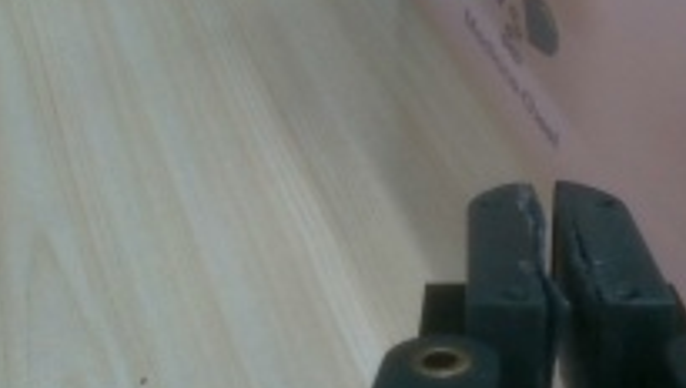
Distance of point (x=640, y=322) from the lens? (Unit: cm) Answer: 7.0 centimeters
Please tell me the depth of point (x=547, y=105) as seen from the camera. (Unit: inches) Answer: 7.5 inches
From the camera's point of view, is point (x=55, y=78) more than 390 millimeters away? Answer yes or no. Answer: no
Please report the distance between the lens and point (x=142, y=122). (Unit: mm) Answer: 262 millimeters
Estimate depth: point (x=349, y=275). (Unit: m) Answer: 0.219 meters
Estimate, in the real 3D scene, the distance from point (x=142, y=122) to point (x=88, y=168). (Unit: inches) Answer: 0.9 inches
